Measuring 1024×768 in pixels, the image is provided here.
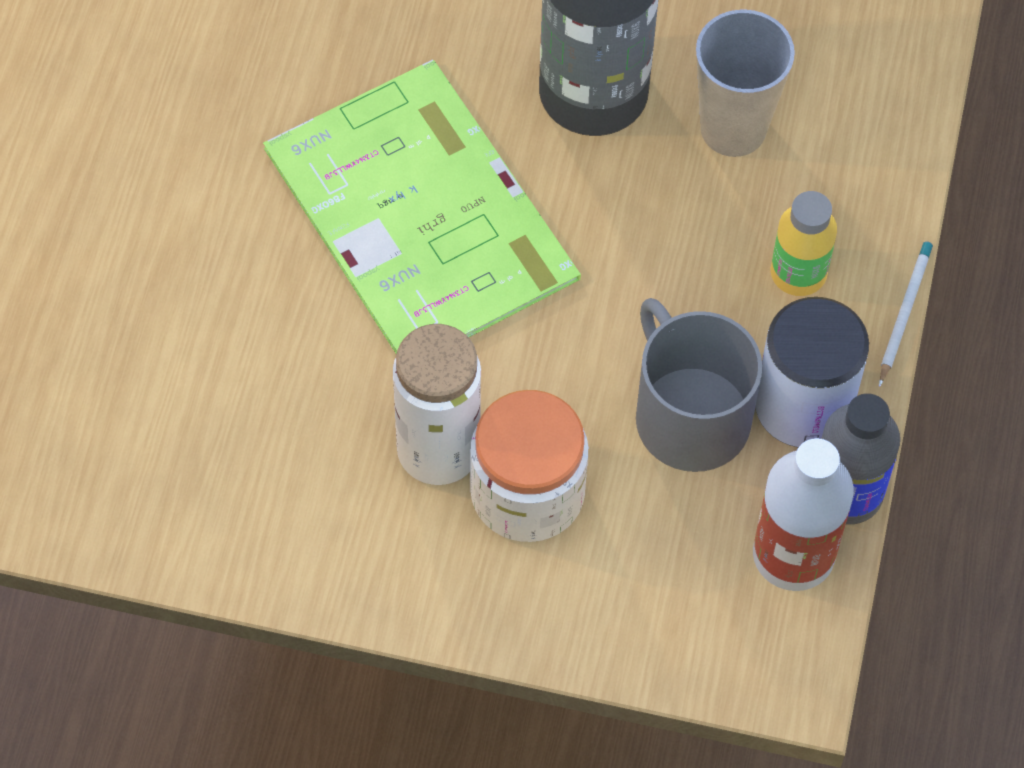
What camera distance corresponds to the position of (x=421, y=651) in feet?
6.962

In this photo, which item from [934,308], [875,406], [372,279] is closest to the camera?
[875,406]

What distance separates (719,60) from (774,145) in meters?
0.086

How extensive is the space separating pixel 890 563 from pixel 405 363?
117.1 centimetres

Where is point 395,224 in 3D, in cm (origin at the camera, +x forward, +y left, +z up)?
(227.0, 9.0, 12.4)

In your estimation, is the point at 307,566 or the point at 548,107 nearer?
the point at 307,566

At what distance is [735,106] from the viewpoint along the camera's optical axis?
223.0 cm

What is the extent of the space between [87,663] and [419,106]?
96.1cm

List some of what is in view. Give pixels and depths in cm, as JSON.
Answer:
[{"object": "jar", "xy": [436, 403], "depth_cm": 206.1}, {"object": "bottle", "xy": [865, 450], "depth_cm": 207.8}]

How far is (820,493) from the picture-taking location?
202.7 centimetres

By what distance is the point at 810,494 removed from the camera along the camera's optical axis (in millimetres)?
2028

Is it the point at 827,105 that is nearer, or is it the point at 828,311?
the point at 828,311

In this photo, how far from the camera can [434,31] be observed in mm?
2361

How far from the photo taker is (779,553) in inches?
82.60

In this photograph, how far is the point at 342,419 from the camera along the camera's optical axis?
2.205m

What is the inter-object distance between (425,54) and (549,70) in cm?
12.9

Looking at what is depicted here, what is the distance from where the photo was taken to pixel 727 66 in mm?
2291

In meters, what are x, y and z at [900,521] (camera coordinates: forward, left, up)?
(3.128, -0.415, -0.147)
